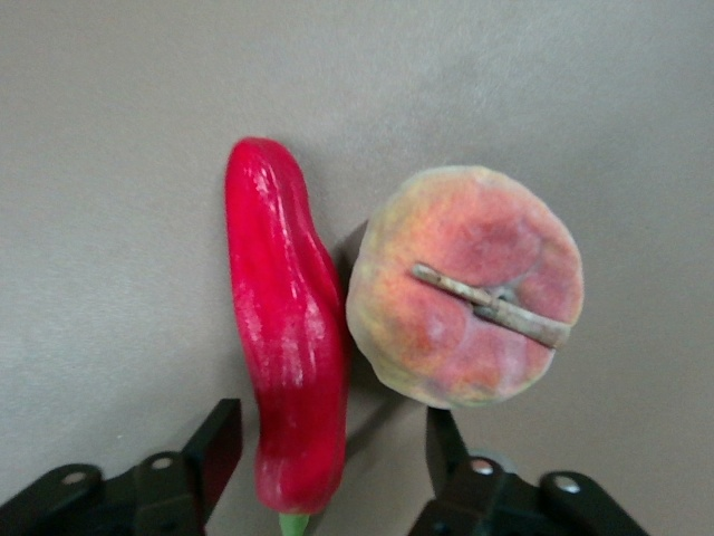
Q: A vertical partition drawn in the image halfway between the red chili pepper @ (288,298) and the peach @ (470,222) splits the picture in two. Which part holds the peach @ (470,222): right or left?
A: Right.
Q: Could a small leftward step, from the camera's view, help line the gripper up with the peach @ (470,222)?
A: No.
